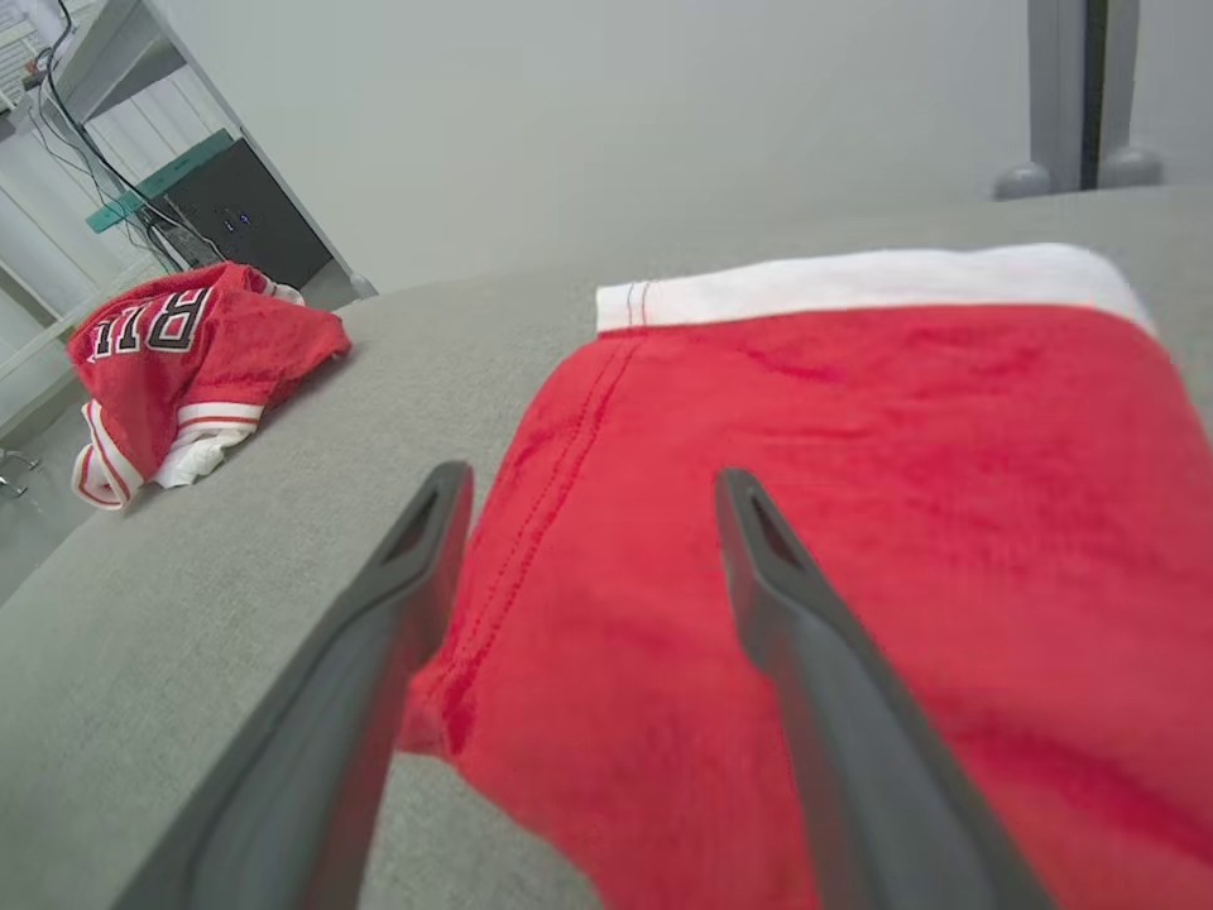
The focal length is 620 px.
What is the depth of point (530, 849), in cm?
14.4
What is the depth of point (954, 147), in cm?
48.2
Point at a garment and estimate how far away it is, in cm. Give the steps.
Position in the image: (196, 349)
Edge pixels: (115, 298), (239, 441)
Size in the image = sqrt((239 - 115)^2 + (441 - 298)^2) = 189 px
Real size ≈ 12.0 cm
Distance = focal length * real size / size in the image = 620 * 12.0 / 189 = 39.4 cm
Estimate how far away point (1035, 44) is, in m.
0.412
